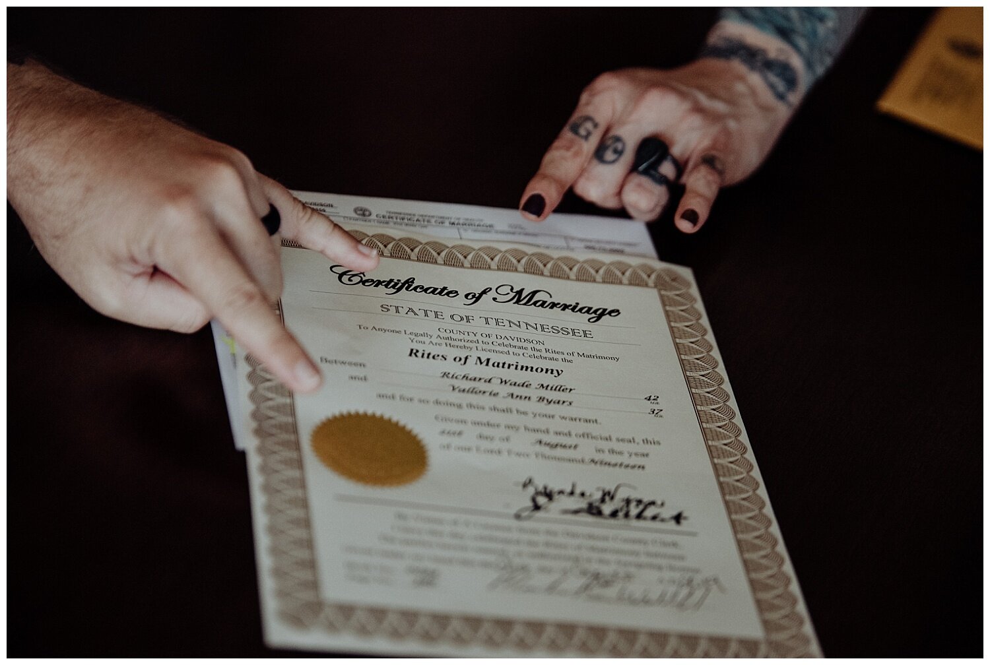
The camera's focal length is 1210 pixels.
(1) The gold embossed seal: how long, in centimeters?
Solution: 4.7
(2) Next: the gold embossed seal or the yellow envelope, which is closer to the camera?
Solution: gold embossed seal
